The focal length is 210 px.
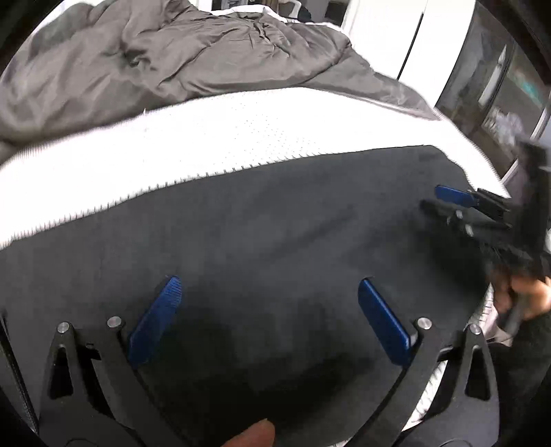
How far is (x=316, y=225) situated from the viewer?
0.188m

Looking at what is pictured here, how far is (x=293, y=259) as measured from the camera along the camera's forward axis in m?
0.171

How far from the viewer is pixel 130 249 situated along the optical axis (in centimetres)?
15.9

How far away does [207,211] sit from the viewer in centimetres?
18.8

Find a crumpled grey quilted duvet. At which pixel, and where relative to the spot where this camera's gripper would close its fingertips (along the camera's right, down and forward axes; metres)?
(144,58), offset (-0.261, -0.379, 0.161)

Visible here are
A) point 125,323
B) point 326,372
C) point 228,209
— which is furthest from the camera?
point 228,209

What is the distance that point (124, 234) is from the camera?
166 mm

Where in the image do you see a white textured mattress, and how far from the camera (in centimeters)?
(214, 137), 28.3 centimeters

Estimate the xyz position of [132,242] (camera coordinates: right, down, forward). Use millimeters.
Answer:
(-122, 19, 163)

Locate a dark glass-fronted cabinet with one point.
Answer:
[496, 86]

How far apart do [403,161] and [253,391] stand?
1.098ft

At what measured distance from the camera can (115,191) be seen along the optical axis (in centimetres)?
20.9

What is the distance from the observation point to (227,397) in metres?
0.107

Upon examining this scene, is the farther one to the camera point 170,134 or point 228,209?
point 170,134

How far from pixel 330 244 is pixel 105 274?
20.0cm

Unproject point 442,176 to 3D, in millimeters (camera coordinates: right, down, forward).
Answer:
(281, -73, 255)

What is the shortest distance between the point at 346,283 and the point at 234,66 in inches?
17.09

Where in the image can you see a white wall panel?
(382, 34)

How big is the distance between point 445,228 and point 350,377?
0.212 meters

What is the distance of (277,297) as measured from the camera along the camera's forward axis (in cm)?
15.4

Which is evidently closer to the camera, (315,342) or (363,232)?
(315,342)
